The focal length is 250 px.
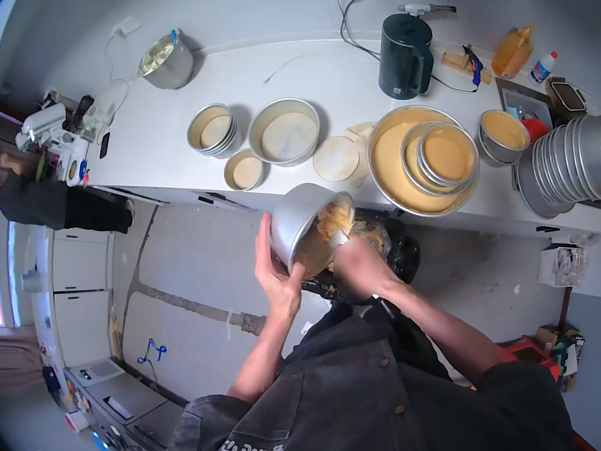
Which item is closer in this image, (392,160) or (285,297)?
(285,297)

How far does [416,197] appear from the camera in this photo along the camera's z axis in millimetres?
657

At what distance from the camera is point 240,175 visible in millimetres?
775

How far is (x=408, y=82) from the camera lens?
59.2 cm

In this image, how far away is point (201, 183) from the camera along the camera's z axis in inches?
38.06

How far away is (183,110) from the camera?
926mm

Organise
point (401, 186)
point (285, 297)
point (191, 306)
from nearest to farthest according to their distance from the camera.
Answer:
point (285, 297)
point (401, 186)
point (191, 306)

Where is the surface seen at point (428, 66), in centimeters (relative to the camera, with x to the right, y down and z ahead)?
(30.5, -38.9, 46.6)

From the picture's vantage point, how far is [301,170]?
744 mm

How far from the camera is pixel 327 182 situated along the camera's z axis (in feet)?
2.378

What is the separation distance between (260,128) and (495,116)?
2.429 feet

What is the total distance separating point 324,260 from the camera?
1.538 ft

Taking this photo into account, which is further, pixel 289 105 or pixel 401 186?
pixel 289 105

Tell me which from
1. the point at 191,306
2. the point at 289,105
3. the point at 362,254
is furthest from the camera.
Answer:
the point at 191,306

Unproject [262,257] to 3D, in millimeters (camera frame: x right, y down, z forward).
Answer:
(-58, 49, 378)

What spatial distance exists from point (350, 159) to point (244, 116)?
431 millimetres

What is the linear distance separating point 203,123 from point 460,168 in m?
0.823

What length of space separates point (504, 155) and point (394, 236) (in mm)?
487

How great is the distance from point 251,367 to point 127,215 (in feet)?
7.280

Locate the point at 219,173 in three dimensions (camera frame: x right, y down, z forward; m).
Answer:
(-0.320, -0.201, 0.938)

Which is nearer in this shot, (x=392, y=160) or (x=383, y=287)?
(x=383, y=287)

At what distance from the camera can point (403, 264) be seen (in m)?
0.832

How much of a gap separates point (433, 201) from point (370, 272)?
380mm
